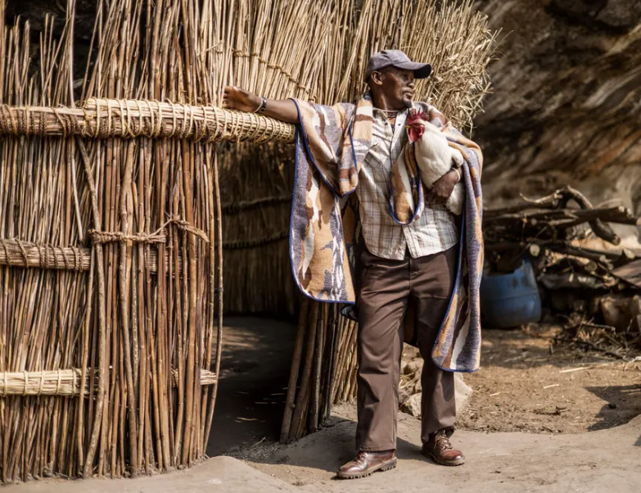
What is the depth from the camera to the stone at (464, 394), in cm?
402.0
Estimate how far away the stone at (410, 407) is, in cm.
366.0
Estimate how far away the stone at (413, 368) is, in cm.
412.5
